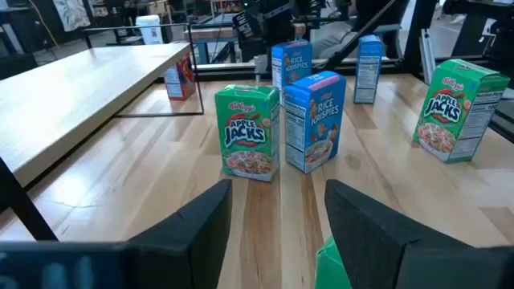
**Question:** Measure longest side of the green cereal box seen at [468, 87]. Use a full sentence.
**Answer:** The estimate for the length of the green cereal box seen at [468, 87] is 12.7 centimetres.

